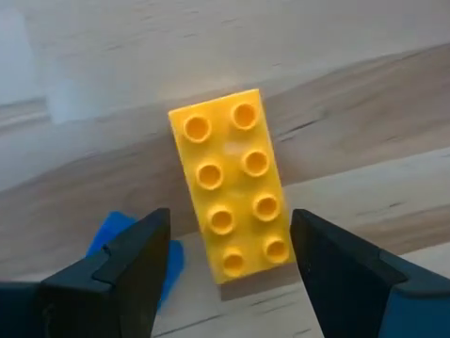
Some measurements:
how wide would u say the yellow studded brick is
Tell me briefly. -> Measured across, the yellow studded brick comes to 0.031 m.
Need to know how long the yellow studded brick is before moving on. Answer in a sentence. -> In the real world, the longest dimension of the yellow studded brick is about 0.063 m.
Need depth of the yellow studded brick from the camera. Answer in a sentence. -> The estimated depth of the yellow studded brick from the camera is 0.103 m.
